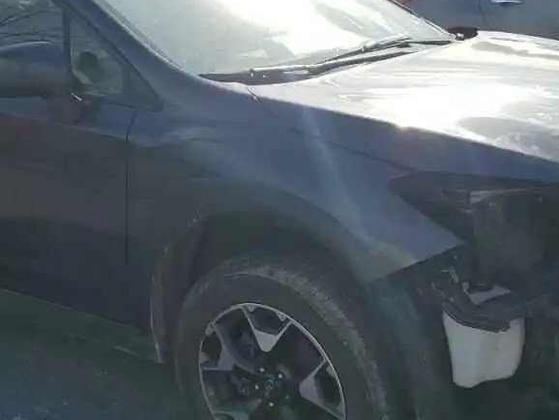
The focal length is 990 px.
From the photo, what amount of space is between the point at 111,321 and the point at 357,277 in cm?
103

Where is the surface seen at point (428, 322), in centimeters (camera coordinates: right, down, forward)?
(41, 31, 273)

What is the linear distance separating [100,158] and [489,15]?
572 centimetres

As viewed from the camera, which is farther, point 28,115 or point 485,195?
point 28,115

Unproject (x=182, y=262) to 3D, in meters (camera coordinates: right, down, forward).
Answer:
(-0.31, 0.17, 3.12)

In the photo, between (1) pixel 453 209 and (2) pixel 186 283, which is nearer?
(1) pixel 453 209

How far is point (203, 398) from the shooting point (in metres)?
3.13

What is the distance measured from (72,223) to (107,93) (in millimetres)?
463

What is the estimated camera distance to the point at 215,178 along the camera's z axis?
2.96 metres

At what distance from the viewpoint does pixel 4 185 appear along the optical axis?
137 inches

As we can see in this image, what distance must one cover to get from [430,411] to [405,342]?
214 mm

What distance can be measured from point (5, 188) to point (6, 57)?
0.57 metres

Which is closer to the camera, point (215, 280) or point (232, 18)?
point (215, 280)

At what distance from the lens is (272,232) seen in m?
3.01

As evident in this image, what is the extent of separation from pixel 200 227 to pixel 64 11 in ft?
3.13

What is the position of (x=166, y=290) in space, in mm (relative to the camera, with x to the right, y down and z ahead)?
(-365, 261, 3163)

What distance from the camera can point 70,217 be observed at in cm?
334

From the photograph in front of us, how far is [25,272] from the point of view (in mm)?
3538

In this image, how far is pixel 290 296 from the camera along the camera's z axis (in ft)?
9.34

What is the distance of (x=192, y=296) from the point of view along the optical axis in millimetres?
3070

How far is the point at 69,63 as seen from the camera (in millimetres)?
3193
